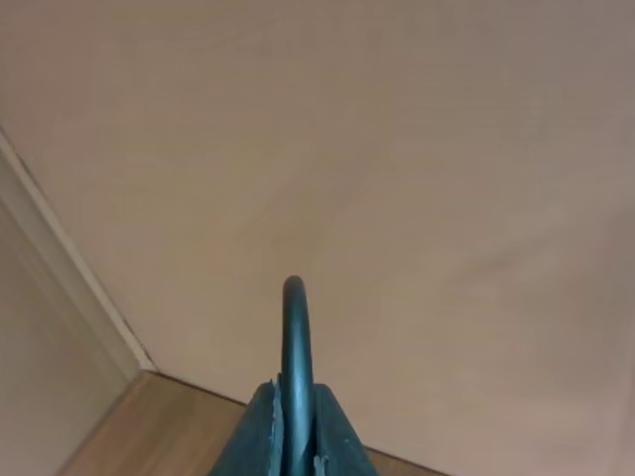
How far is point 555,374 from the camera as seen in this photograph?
1.214 ft

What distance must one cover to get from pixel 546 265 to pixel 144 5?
12.22 inches

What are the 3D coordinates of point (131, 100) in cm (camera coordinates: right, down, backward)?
(-15.1, -11.2, -38.3)

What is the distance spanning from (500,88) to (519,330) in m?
0.188

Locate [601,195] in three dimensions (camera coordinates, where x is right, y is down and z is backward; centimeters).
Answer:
(15.2, -2.3, -26.3)

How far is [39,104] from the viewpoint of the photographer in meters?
0.447

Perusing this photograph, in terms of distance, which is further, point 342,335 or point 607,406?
point 342,335

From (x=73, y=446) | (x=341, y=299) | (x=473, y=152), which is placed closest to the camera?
(x=473, y=152)

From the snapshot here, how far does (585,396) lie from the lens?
371 mm

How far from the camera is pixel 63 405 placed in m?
0.680

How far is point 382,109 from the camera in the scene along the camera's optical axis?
0.287 m

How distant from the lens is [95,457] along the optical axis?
693 millimetres

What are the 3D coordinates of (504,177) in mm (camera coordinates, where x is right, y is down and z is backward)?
(108, -35, -281)

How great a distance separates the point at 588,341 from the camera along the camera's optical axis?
337 millimetres

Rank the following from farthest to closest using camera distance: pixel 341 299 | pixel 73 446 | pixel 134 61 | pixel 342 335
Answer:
pixel 73 446, pixel 342 335, pixel 341 299, pixel 134 61

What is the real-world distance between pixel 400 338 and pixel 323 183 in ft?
0.539

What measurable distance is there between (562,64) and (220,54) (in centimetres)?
20.2

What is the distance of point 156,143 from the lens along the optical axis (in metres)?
0.405

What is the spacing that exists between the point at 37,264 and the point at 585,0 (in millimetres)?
643

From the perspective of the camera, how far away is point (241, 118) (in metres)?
0.343

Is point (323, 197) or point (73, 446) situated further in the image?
point (73, 446)

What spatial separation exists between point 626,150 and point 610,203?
0.032m
